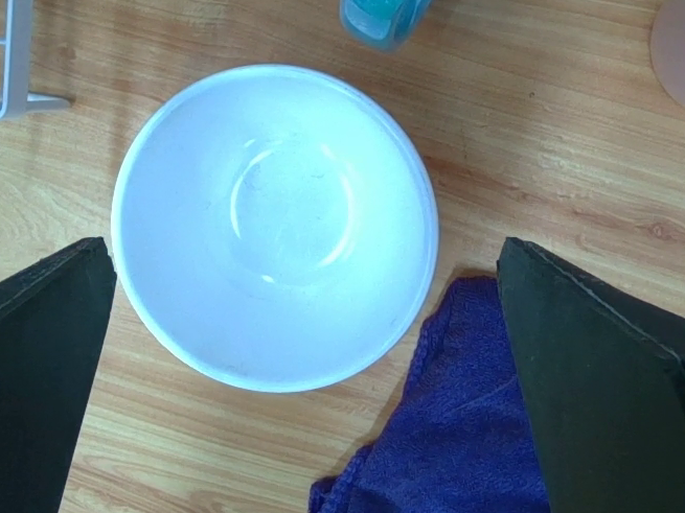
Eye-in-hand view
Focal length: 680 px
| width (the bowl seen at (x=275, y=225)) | 11.7 centimeters |
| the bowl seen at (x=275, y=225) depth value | 28.6 centimeters |
